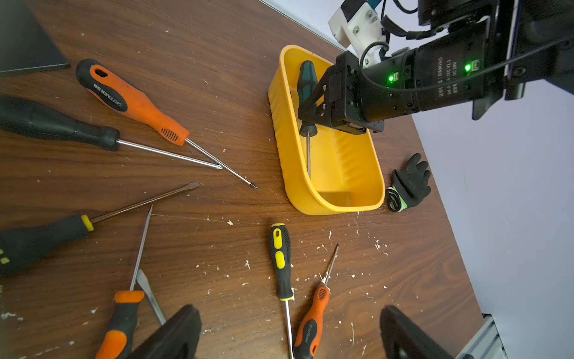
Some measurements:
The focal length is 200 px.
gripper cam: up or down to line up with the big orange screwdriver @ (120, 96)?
Up
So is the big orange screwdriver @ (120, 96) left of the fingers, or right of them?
Left
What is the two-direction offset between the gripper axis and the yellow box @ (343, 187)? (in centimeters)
Right 10.3 cm, down 6.9 cm
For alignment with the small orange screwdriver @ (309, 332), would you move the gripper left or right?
Right
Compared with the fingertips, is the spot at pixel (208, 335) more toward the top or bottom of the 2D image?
Bottom
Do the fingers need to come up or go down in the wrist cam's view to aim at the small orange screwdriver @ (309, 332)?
Down
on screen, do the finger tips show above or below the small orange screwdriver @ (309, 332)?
Above
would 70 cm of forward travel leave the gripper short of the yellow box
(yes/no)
No
